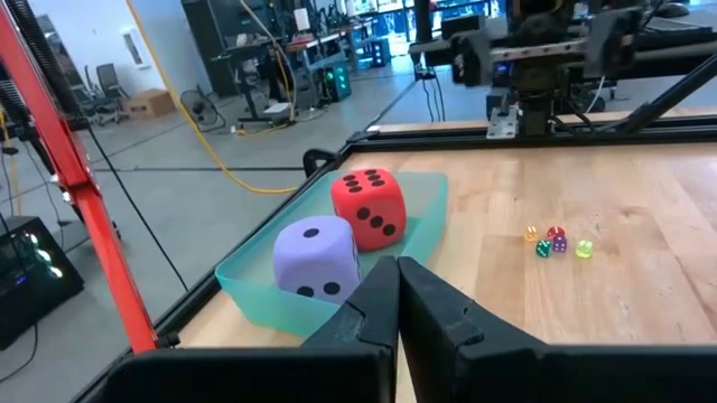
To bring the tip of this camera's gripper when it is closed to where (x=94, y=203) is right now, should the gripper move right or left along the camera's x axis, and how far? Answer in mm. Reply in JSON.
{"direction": "left", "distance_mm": 171}

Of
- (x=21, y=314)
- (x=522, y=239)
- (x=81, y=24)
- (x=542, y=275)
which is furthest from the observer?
(x=81, y=24)

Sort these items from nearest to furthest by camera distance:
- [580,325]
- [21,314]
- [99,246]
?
[99,246]
[580,325]
[21,314]

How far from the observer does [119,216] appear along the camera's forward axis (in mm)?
2835

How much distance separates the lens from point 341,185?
45.0 centimetres

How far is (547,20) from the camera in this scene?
37.5 centimetres

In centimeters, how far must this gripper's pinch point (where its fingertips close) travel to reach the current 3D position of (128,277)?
17.4

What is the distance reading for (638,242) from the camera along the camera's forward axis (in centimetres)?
39.1

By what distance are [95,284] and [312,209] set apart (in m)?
2.154

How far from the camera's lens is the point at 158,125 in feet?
17.650

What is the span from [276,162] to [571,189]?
2.932m

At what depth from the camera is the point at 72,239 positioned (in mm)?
2318

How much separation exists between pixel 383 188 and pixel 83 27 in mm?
6833

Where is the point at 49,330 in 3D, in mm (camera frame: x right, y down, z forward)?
(-1524, 613, 1756)

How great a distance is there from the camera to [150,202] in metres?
2.975

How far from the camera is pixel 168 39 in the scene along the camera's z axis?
5152 millimetres

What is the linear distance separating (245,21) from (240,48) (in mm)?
574

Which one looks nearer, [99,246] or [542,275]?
[99,246]

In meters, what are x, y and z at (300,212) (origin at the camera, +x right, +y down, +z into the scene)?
(-0.081, 0.009, 0.489)

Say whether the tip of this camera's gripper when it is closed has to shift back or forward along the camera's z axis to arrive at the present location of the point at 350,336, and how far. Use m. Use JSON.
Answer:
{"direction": "back", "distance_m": 0.048}

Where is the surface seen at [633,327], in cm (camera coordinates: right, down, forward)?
(23.1, 10.3, 30.4)

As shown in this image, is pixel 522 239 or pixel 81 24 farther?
pixel 81 24

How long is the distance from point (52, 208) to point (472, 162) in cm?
333.0

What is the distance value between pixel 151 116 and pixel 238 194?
4.187 meters

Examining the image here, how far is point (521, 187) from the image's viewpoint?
1.750ft

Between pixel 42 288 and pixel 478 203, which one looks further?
pixel 42 288

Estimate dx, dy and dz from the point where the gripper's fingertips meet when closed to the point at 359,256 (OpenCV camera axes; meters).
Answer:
(-0.013, 0.045, 0.347)
